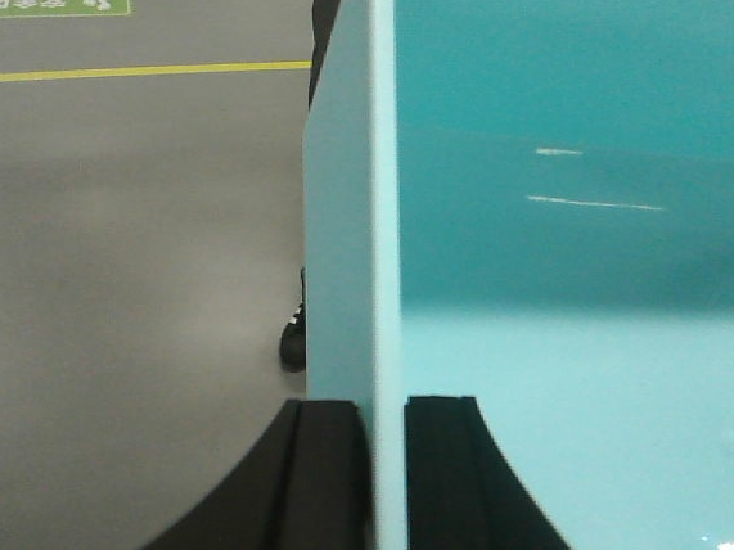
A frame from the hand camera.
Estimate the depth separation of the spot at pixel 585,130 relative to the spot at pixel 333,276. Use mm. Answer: 94
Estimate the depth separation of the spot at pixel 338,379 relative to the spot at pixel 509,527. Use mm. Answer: 46
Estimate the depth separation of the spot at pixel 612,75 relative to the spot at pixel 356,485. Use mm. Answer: 146
